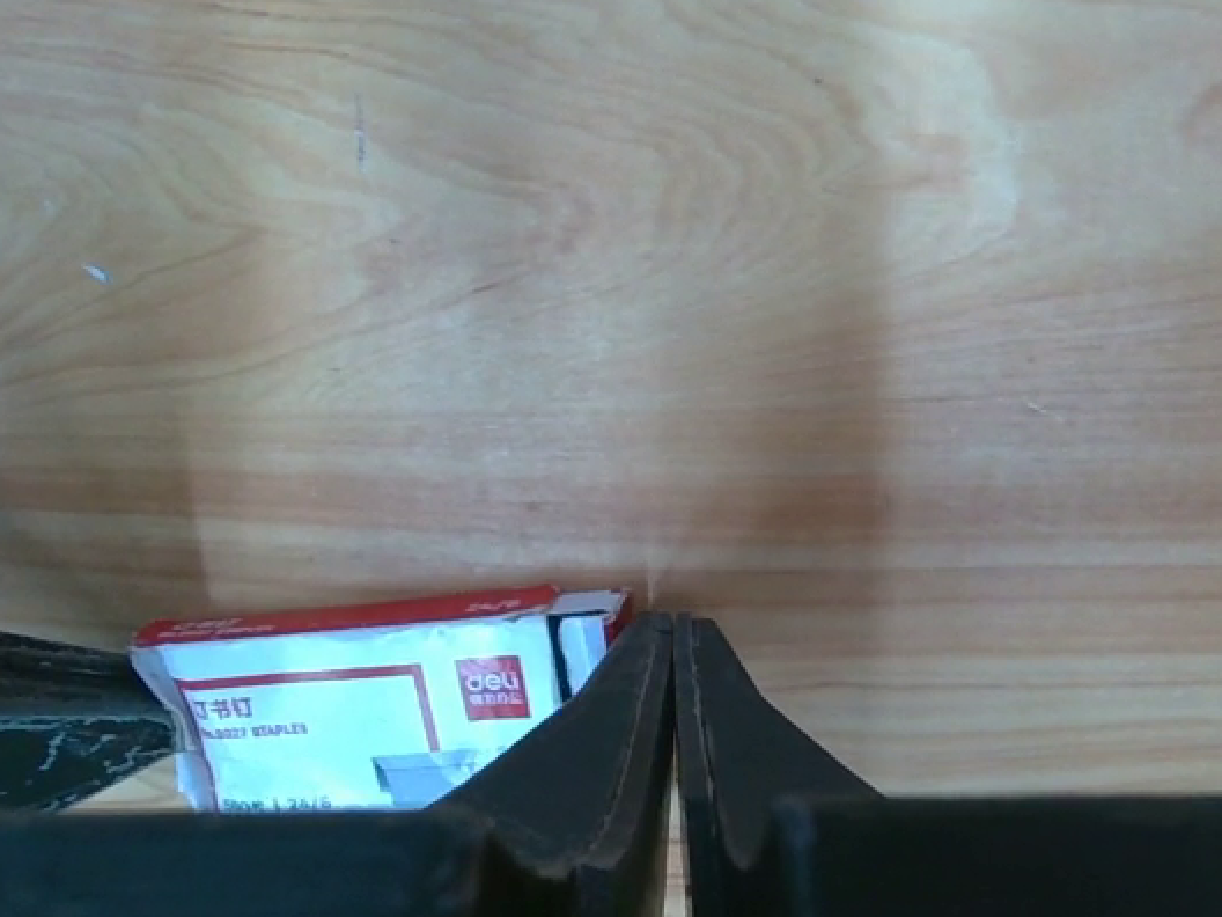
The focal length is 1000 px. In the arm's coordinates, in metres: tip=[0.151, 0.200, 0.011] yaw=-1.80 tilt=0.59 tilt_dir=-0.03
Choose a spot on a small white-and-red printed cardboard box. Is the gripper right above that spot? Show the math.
Small white-and-red printed cardboard box: at (348, 705)
Where the gripper would land: (646, 635)
Offset right in the picture: about -0.044 m
Offset up in the picture: about -0.008 m
Picture right, in the arm's axes = (cos(yaw), sin(yaw)) = (cos(-1.80), sin(-1.80)) = (-0.227, -0.974)
Picture up, in the arm's axes = (-sin(yaw), cos(yaw)) = (0.974, -0.227)
Move = offset right * picture right + offset up * picture up = -0.044 * (-0.227, -0.974) + (-0.008) * (0.974, -0.227) = (0.002, 0.045) m
New position = tip + move = (0.151, 0.200) + (0.002, 0.045) = (0.153, 0.245) m
Length of the move = sqrt(0.002^2 + 0.045^2) = 0.045 m
Lined up (within 0.02 m)? 0.045 >= 0.02, so no
